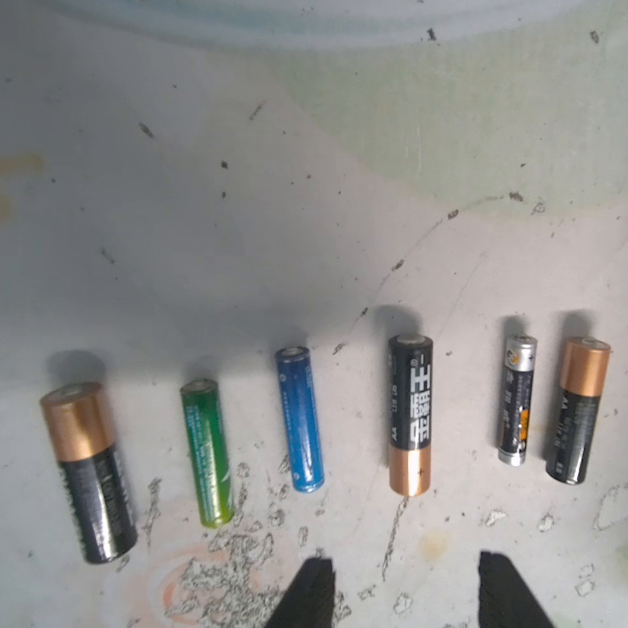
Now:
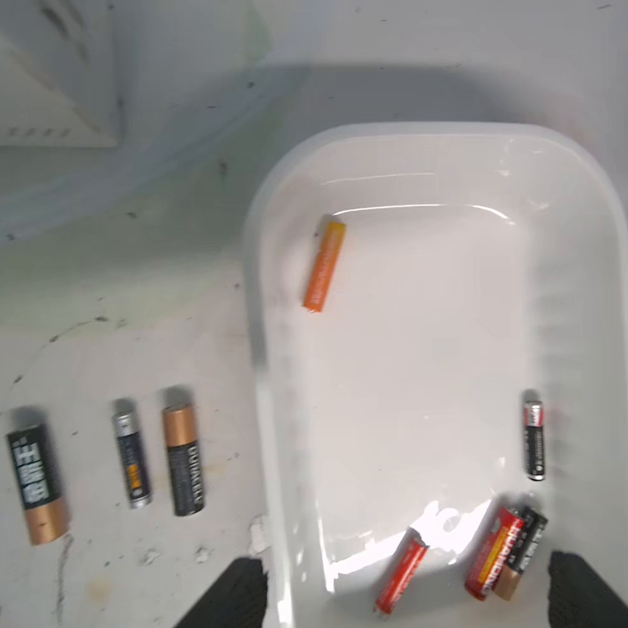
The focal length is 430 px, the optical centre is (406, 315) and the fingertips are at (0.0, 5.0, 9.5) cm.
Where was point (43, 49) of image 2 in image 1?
out of view
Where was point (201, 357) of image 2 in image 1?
[618, 276]
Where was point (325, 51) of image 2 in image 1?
out of view
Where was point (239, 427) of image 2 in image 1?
out of view
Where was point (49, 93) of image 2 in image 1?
out of view
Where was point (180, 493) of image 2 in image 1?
[570, 456]
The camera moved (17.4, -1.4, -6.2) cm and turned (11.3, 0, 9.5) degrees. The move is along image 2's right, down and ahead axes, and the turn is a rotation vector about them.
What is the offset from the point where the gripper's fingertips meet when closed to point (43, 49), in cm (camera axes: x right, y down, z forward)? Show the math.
Match in image 1: out of view, so can't triangulate
Depth ≈ 14.5 cm
Right of the camera ≈ -12.3 cm
Down from the camera ≈ -8.4 cm
From the fingertips = (right, down, depth) - fingertips = (-12.3, -8.4, 14.5) - (0.0, 5.0, 9.5) = (-12.3, -13.4, 5.0) cm
Between the fingers? no
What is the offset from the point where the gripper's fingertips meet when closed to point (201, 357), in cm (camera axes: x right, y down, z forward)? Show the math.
Match in image 1: (618, 276)
Lens distortion: small
Without the rotation = (618, 276) rotated by (-11.3, 0, -9.5) degrees = (614, 326)
Disparity in x = 614 - 201 = 413 px
Pixels from centre = 614 - 406 = 208 px
Depth = (focal length × move right - pixels from centre × move ahead) / disparity = (430 × 17.4 - 208 × (-6.2)) / 413 = (7482 - (-1289.6)) / 413 = 8771.6 / 413 = 21.2 cm
Right of the camera ≈ -10.1 cm
Down from the camera ≈ 1.9 cm
From the fingertips = (right, down, depth) - fingertips = (-10.1, 1.9, 21.2) - (0.0, 5.0, 9.5) = (-10.1, -3.1, 11.7) cm
Between the fingers? no
